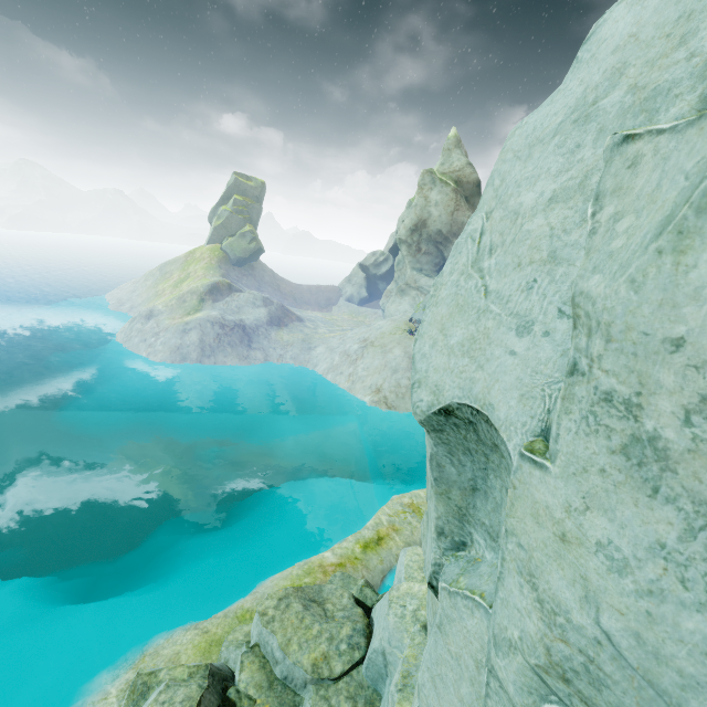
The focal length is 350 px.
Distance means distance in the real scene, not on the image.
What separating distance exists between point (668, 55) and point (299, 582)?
19133 millimetres

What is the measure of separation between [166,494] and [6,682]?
18.4 metres

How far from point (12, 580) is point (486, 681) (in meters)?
23.7

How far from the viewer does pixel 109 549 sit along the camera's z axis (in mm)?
22531

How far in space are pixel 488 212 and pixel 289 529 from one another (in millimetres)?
22039

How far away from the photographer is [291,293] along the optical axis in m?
70.3

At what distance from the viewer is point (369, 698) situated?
8.96 metres

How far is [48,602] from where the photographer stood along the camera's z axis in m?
16.0

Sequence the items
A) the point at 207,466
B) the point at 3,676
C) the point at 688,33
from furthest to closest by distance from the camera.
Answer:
1. the point at 207,466
2. the point at 3,676
3. the point at 688,33

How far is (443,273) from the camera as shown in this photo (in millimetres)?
2215

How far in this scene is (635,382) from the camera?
2.56ft

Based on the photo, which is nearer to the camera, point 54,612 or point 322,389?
point 54,612

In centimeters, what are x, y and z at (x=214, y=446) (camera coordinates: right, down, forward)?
(-1276, 859, 3253)

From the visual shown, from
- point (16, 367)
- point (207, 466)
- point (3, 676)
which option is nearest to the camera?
point (3, 676)

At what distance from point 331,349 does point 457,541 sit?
43.4m

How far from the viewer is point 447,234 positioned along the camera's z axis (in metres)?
50.4

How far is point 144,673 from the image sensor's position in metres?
9.03

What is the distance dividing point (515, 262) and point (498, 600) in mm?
1349

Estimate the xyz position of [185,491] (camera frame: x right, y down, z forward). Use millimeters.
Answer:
(-13962, 11398, 29297)

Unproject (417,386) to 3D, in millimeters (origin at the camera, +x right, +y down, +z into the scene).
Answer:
(349, 179, 1940)

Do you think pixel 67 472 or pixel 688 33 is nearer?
pixel 688 33

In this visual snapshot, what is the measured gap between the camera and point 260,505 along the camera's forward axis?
24.2 metres

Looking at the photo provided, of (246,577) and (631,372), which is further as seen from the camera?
(246,577)
